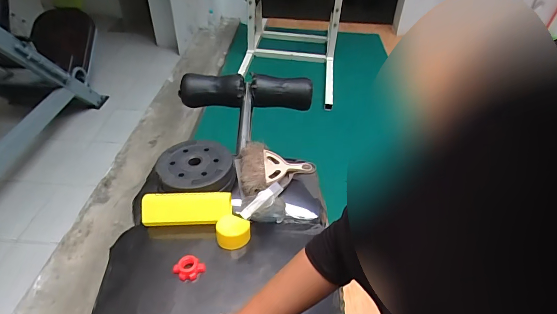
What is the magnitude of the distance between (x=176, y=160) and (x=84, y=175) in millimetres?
1559

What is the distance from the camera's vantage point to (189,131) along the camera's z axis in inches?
74.35

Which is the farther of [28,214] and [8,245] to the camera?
[28,214]

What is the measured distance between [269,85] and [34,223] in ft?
5.207

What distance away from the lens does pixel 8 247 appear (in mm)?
1612

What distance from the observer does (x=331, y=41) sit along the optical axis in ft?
7.441

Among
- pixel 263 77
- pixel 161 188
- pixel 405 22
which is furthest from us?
pixel 405 22

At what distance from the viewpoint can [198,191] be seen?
0.741 metres

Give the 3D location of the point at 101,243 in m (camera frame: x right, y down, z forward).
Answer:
(-0.699, 0.343, 1.368)

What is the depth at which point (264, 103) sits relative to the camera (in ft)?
4.168

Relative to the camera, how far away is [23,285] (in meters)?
1.553

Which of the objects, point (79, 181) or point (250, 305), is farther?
point (79, 181)

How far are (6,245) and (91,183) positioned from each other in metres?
0.533

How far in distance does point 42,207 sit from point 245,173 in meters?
1.724

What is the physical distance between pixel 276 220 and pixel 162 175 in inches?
10.67

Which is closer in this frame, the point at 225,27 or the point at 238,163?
the point at 238,163

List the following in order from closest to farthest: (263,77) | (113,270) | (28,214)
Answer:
(113,270) → (263,77) → (28,214)

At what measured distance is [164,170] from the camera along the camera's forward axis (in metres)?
0.779

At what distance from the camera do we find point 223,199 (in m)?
0.715

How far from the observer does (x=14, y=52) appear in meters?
1.700

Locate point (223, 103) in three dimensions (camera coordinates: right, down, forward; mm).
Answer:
(-203, -199, 1286)

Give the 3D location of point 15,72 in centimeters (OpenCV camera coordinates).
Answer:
(-160.7, -51.8, 211.6)

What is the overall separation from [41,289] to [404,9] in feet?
7.934
